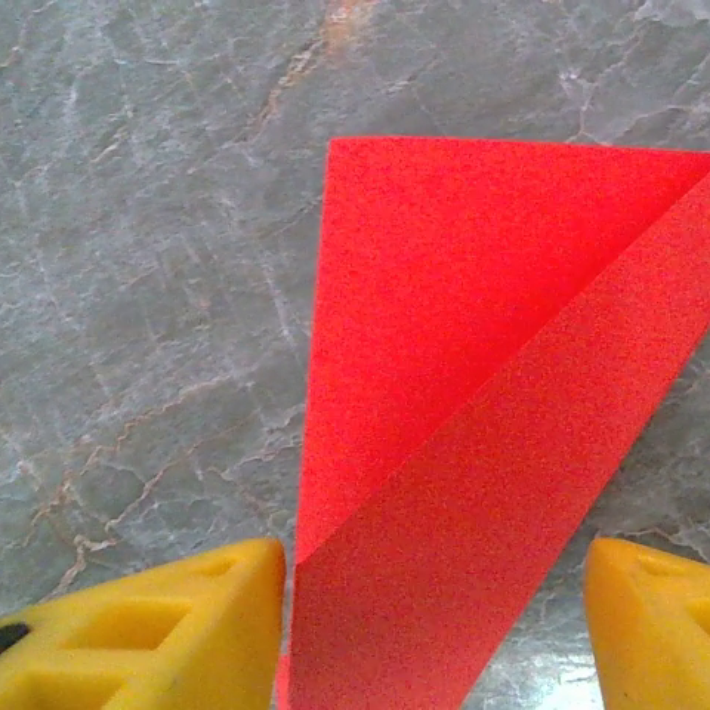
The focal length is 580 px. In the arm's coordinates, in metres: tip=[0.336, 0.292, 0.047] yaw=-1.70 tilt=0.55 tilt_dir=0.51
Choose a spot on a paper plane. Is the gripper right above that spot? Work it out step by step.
Paper plane: pixel (474, 444)
Spot straight below the gripper: (484, 516)
Gap right in the picture ≈ 0.007 m
Gap up in the picture ≈ 0.021 m
Picture right, in the arm's axes = (cos(yaw), sin(yaw)) = (cos(-1.70), sin(-1.70)) = (-0.129, -0.992)
Picture up, in the arm's axes = (-sin(yaw), cos(yaw)) = (0.992, -0.129)
Move = gap right × picture right + gap up × picture up = 0.007 × (-0.129, -0.992) + 0.021 × (0.992, -0.129) = (0.020, -0.010) m
Goal = tip + move = (0.336, 0.292) + (0.020, -0.010) = (0.356, 0.282) m
Length of the move = √(0.020² + (-0.010)²) = 0.022 m
Lined up (within 0.02 m)? 0.022 ≥ 0.02, so no
